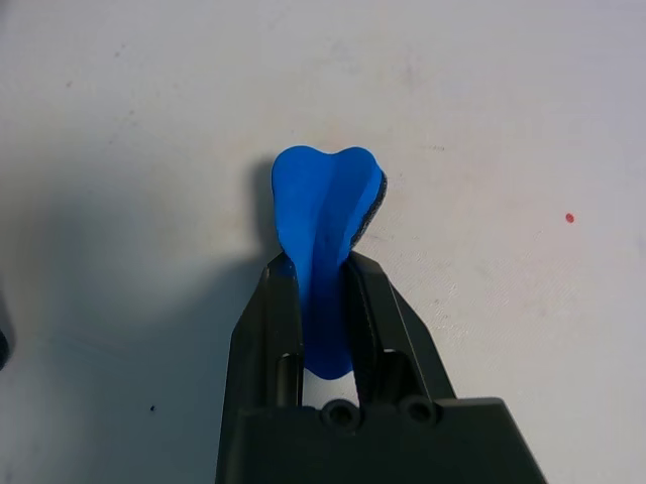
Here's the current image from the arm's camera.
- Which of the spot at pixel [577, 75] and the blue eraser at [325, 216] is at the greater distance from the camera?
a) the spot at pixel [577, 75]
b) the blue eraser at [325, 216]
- a
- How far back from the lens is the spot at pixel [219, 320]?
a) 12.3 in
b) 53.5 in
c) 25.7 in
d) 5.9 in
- d
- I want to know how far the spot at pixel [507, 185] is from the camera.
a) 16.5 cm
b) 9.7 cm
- a
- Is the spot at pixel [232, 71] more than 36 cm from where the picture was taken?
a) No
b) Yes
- a
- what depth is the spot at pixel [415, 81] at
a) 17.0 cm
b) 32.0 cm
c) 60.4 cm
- a
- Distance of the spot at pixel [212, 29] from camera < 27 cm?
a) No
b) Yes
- b
